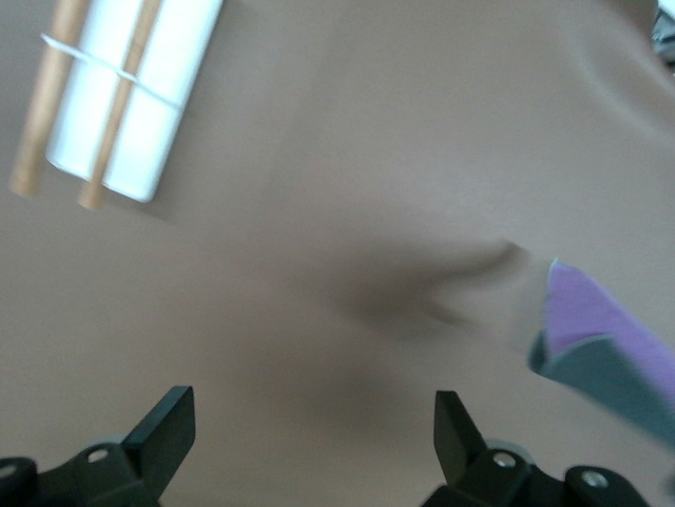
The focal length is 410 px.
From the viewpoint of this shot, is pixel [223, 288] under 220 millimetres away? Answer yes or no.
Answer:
No.
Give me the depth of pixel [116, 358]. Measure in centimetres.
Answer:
50.8 centimetres.
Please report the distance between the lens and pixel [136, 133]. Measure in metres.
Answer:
0.436 metres.
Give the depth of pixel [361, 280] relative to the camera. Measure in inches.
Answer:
20.7 inches.
